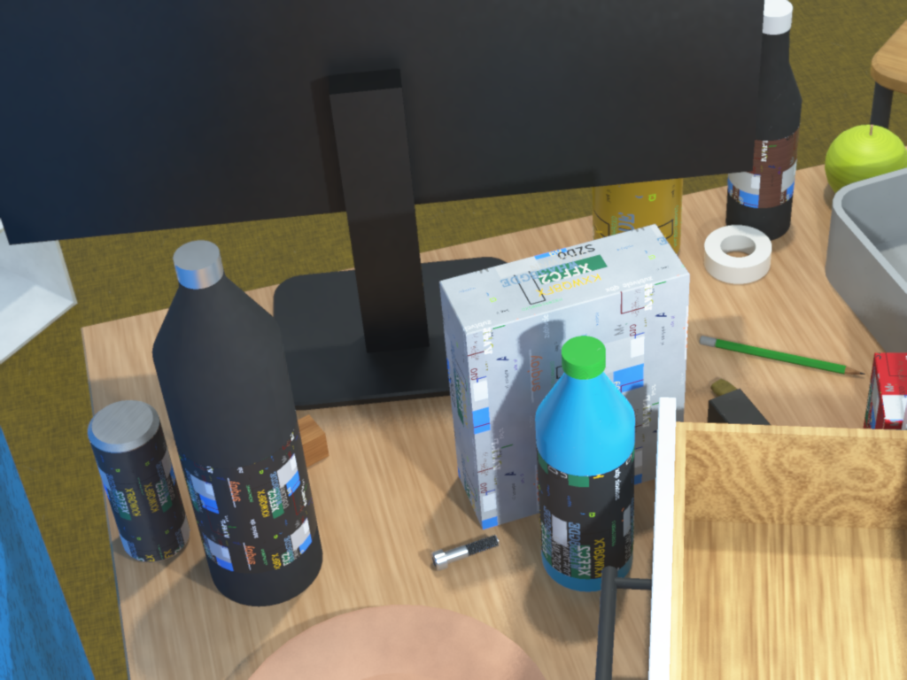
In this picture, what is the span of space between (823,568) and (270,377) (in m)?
0.434

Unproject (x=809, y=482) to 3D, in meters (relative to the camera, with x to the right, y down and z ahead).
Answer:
(0.262, 0.105, 1.196)

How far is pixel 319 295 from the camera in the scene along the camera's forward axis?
1.473m

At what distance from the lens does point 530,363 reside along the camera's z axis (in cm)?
116.6

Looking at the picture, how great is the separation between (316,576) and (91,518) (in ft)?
4.208

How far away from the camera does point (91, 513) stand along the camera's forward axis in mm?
2457

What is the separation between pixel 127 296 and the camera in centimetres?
282.0

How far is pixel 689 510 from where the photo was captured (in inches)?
48.51

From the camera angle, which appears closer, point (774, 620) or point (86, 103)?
point (774, 620)

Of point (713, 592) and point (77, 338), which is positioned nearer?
point (713, 592)

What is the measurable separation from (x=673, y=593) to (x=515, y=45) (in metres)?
0.440

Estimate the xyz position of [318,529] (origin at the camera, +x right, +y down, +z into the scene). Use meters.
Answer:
(-0.103, 0.145, 1.244)

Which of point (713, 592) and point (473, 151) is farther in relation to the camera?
point (473, 151)

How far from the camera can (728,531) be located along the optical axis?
1230 mm

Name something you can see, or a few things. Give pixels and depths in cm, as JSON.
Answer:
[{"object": "bottle", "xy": [236, 434], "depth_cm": 110.3}]

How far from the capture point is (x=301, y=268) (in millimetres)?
2842

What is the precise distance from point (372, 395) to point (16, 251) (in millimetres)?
1617

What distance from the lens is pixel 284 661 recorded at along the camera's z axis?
1172mm
